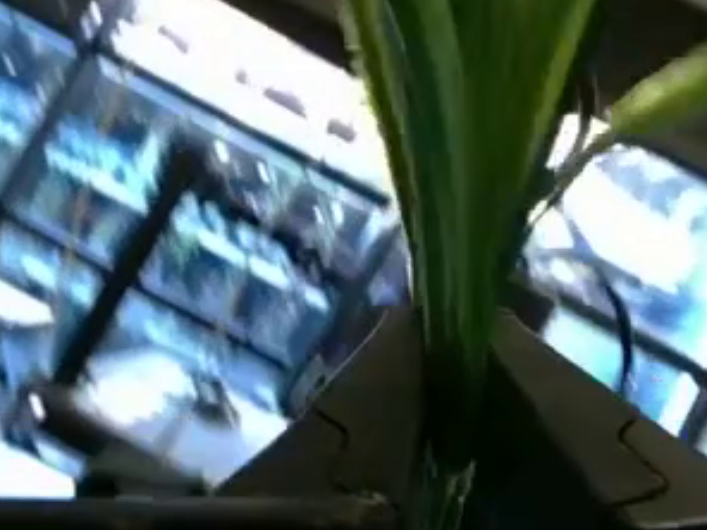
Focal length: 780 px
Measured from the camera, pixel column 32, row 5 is 3.06 m away.
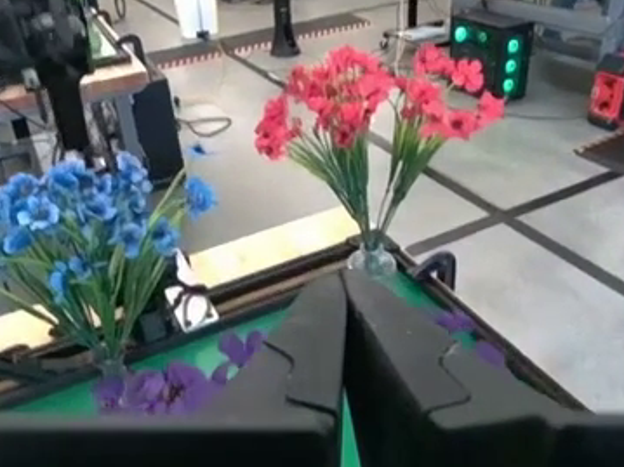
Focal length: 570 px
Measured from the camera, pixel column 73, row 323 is 0.56 m away.
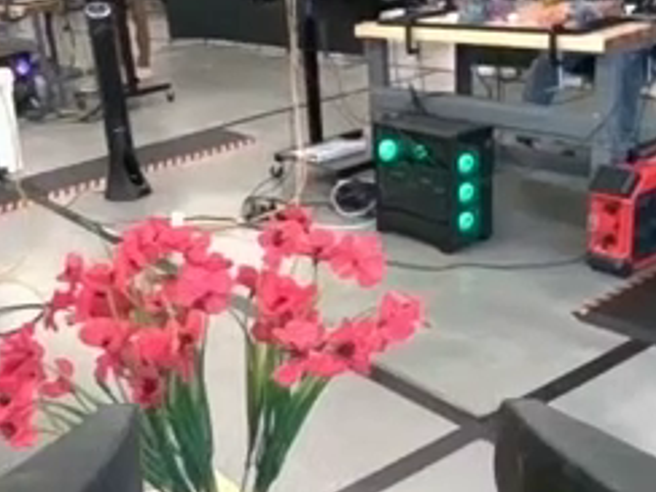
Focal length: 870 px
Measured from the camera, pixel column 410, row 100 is 3.81 m away.
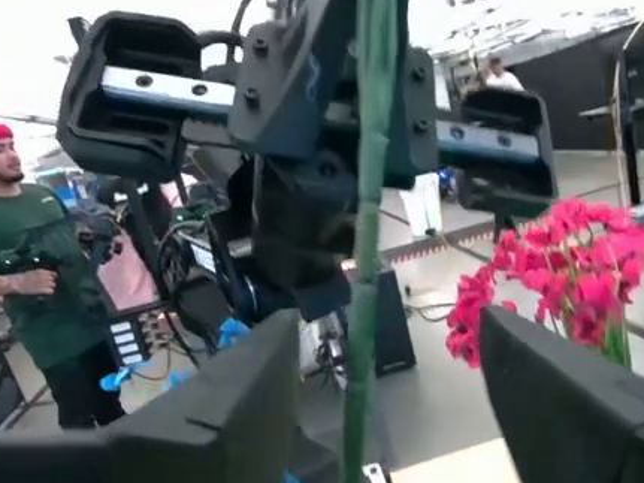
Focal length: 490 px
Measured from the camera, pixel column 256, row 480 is 0.08 m away.
